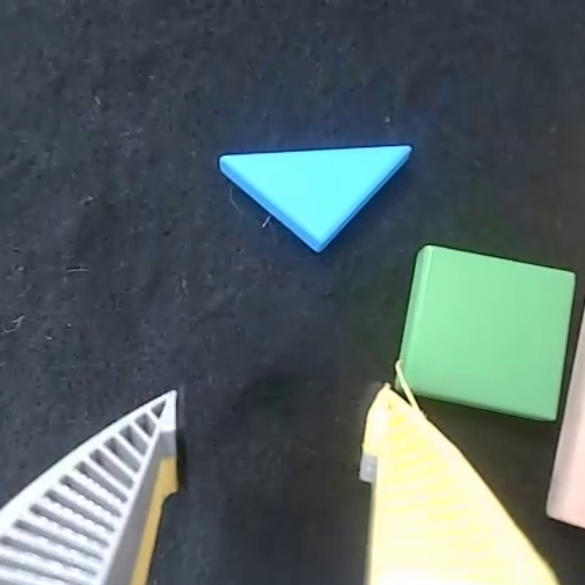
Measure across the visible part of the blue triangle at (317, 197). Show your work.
Actual size: about 2.6 cm
Endpoints: (315, 149), (320, 250)
Size in the image = sqrt((320 - 315)^2 + (250 - 149)^2) = 101 px
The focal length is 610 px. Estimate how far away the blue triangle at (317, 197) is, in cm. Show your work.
Distance from the camera = focal length * actual size / size in the image = 610 * 2.6 / 101 = 15.7 cm
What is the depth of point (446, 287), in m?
0.144
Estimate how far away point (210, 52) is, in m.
0.169
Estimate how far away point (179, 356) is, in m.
0.156
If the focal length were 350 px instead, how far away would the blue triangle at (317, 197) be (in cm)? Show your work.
Distance from the camera = focal length * actual size / size in the image = 350 * 2.6 / 101 = 9.0 cm
